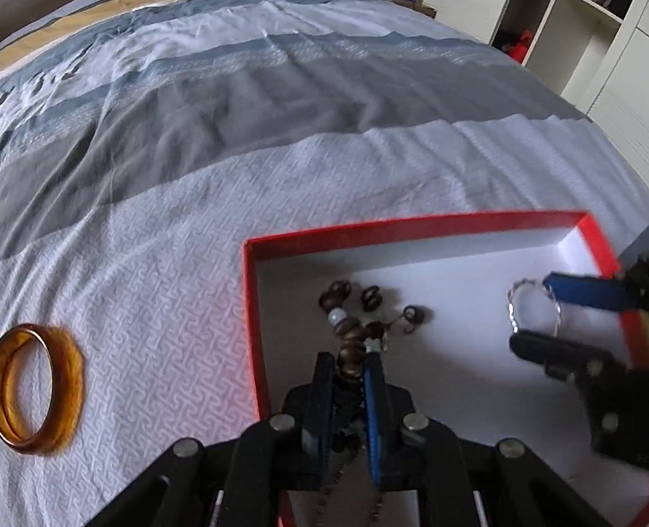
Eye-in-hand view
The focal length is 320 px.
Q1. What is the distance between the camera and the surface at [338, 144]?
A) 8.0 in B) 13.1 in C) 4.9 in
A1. A

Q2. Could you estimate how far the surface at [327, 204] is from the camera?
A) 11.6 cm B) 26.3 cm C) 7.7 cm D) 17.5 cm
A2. D

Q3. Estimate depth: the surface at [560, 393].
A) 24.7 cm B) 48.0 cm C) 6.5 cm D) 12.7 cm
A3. D

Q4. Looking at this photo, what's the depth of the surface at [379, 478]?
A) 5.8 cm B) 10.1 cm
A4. A

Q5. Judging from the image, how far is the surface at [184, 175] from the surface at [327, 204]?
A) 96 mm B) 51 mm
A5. A

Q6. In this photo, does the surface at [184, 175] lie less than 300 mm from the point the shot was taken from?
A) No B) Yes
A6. B

